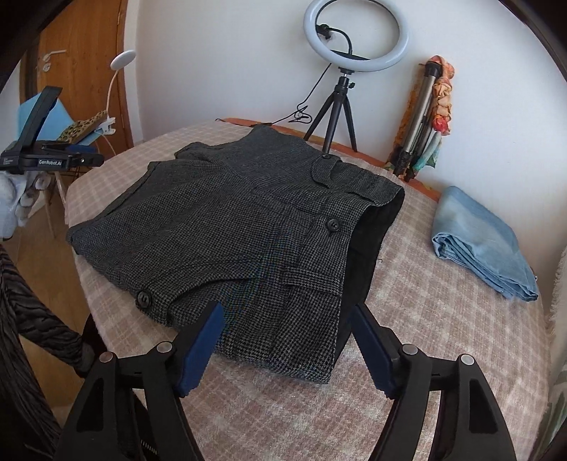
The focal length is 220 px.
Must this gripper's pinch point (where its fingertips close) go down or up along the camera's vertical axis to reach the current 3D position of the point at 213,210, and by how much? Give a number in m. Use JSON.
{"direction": "up", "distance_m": 0.079}

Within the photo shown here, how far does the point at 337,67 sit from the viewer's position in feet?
1.385

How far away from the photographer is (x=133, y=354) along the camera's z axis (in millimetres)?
146

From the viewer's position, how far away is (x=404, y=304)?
214 millimetres

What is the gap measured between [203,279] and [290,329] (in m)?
0.090

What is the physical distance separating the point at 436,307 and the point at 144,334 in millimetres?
318

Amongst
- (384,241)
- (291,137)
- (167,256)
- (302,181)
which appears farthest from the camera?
(291,137)

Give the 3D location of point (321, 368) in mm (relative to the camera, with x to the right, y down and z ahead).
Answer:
(25, 86, 134)

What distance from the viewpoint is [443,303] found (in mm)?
216

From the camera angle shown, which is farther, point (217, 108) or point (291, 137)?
point (217, 108)

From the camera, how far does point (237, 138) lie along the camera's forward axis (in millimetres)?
512

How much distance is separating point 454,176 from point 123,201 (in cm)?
69.1

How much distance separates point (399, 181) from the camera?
420 millimetres

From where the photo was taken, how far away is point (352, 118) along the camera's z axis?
465 millimetres

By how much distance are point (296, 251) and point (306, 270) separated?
2.6 centimetres

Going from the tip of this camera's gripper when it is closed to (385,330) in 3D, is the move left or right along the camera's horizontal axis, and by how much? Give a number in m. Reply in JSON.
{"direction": "right", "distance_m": 0.042}

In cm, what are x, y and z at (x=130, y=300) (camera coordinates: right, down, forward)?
(-16.2, 5.7, 18.2)

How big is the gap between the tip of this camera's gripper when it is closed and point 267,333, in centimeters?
4.1

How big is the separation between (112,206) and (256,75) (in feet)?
2.031

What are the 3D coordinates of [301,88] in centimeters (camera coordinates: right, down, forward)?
(4.4, -45.8, 52.0)

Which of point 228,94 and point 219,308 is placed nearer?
point 219,308

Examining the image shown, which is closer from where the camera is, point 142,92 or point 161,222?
point 161,222

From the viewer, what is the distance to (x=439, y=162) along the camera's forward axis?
407mm

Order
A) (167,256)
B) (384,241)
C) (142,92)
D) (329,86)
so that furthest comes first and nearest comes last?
1. (142,92)
2. (329,86)
3. (384,241)
4. (167,256)

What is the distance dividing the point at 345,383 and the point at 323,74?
25.82 inches

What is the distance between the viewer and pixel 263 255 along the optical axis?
8.59 inches

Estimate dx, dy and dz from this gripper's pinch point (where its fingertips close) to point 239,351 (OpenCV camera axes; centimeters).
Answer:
(-3.5, 3.9, 1.2)
